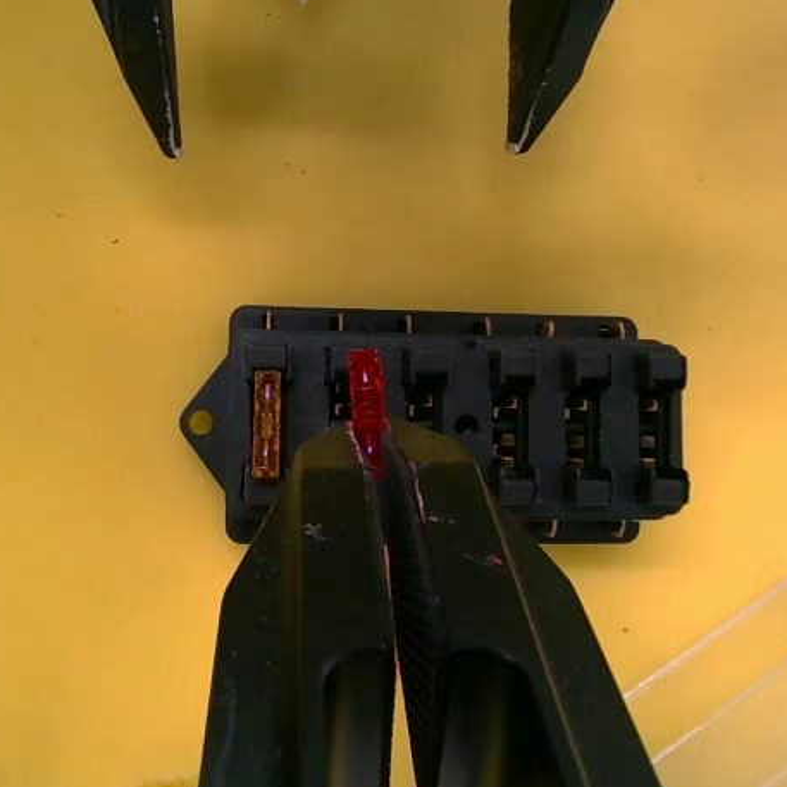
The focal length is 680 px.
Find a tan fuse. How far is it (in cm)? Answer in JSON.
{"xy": [267, 381], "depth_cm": 12.0}
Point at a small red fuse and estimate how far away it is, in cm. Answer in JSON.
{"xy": [364, 364], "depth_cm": 10.4}
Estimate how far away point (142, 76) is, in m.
0.116
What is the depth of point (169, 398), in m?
0.145
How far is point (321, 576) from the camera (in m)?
0.062
